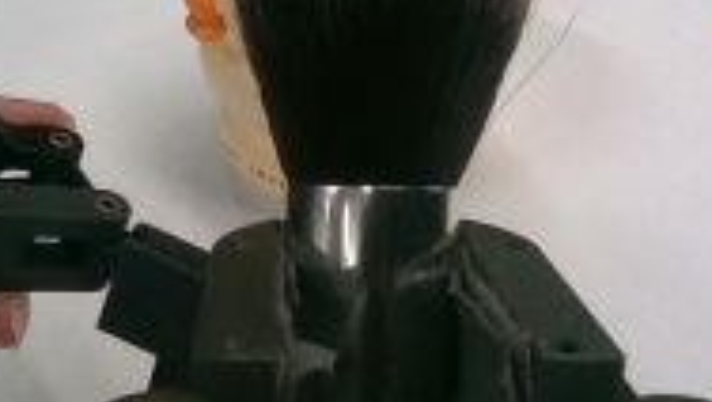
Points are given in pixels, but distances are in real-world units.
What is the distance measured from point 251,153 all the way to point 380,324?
215mm

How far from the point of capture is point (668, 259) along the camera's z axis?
0.925 ft

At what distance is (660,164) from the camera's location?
1.025ft

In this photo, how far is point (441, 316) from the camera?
3.42 inches

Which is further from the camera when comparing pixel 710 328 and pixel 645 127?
pixel 645 127

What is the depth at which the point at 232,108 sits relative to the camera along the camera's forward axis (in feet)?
0.927

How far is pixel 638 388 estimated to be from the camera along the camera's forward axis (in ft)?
0.813

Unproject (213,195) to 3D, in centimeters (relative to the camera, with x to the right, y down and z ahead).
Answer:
(-5.6, -0.2, 32.0)

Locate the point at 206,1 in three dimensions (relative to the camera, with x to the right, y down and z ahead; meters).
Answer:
(-0.045, -0.060, 0.249)

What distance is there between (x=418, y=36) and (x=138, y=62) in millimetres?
327

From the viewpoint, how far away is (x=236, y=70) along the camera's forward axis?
26.8 centimetres

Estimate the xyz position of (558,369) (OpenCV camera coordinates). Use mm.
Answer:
(17, 15, 72)

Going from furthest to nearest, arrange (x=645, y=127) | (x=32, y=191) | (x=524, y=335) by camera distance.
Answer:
(x=645, y=127) > (x=32, y=191) > (x=524, y=335)

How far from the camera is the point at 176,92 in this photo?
365 mm

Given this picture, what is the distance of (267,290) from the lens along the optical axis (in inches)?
3.27

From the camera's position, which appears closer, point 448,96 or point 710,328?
point 448,96

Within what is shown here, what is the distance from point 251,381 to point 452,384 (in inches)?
1.01

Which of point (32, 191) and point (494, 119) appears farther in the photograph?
point (494, 119)

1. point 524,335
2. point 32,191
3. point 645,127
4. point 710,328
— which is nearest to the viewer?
point 524,335

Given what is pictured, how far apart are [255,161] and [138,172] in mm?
66

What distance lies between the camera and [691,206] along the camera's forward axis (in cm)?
29.8

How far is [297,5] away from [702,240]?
0.793 feet

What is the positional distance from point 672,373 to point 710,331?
2.1 centimetres
